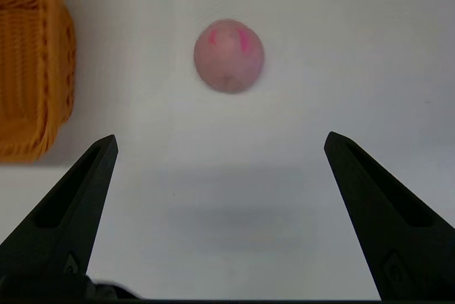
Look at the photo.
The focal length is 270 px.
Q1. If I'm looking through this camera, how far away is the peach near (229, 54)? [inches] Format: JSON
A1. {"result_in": 9.7}

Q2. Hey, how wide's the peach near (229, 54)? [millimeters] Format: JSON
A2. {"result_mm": 71}

